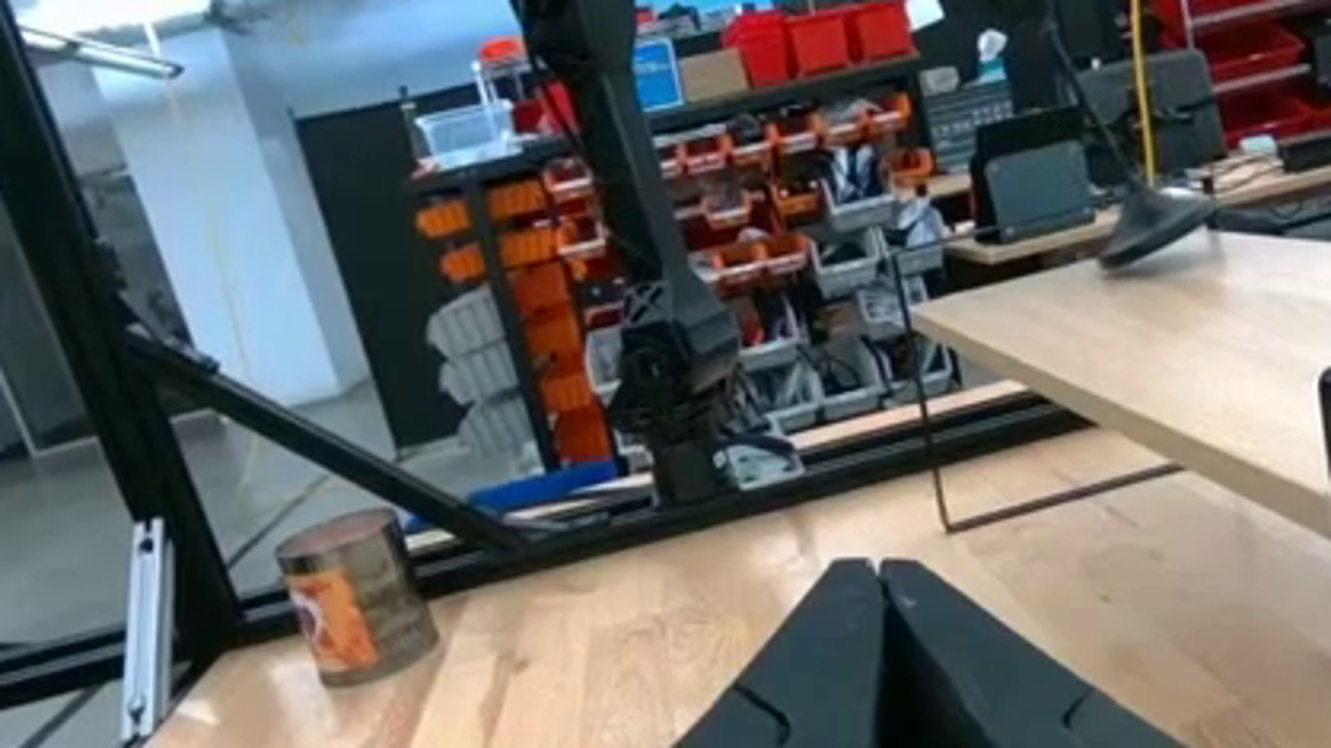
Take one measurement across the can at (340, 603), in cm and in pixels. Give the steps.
Physical span ≈ 6.7 cm
Edge pixels: (300, 618), (408, 578)
Span in pixels = √((408 − 300)² + (618 − 578)²) = 115 px
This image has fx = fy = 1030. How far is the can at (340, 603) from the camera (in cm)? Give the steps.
Depth = focal length × physical span / span in pixels = 1030 × 6.7 / 115 = 60.0 cm
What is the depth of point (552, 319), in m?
2.887
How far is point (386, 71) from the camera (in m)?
4.633
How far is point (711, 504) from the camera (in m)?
0.764
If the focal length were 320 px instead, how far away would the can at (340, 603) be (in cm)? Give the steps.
Depth = focal length × physical span / span in pixels = 320 × 6.7 / 115 = 18.6 cm
